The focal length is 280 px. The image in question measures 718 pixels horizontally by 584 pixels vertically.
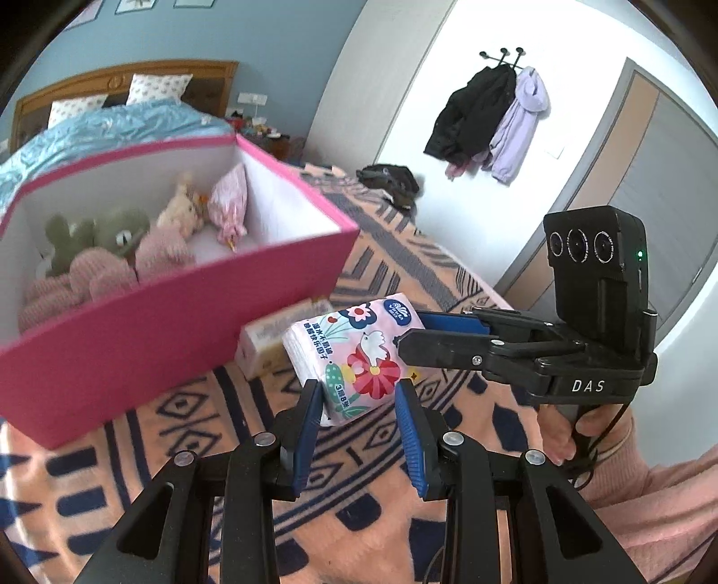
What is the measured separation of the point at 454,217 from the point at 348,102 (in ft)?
4.16

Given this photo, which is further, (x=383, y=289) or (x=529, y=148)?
(x=529, y=148)

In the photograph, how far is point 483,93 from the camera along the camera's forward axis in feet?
3.08

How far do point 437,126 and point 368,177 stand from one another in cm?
51.9

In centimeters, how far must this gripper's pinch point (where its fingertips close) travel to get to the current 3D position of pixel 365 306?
4.4

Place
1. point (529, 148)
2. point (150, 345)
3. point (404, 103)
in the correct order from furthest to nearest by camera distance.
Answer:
point (404, 103)
point (529, 148)
point (150, 345)

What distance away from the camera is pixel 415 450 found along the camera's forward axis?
7.9 cm

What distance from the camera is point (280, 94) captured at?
5.286 feet

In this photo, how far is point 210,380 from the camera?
18.4cm

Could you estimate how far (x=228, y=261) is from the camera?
130 mm

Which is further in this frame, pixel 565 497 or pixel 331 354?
pixel 331 354

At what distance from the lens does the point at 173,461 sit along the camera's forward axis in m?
0.06

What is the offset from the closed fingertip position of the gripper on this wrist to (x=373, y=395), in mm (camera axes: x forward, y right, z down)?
(-5, 6, 1)

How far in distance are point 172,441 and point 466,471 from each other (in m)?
0.18

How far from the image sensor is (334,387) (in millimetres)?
118

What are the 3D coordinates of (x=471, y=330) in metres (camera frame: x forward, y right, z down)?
(0.171, 0.072, 0.008)

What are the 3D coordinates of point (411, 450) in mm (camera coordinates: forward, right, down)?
(84, 17, 44)

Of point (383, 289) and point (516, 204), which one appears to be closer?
point (383, 289)

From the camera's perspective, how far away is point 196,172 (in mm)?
259

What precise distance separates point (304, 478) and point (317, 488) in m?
0.11

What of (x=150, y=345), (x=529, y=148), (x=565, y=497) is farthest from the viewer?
(x=529, y=148)

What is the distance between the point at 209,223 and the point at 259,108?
2.11m

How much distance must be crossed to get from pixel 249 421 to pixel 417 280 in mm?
298

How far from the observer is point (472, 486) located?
5.8 cm

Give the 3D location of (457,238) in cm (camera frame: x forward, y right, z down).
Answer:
(152.4, 56.5, -46.4)

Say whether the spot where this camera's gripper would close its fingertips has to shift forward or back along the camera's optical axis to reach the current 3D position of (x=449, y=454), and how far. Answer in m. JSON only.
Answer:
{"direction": "back", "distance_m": 0.057}

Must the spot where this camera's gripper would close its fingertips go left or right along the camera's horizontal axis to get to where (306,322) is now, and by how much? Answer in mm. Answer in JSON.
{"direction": "left", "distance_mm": 26}
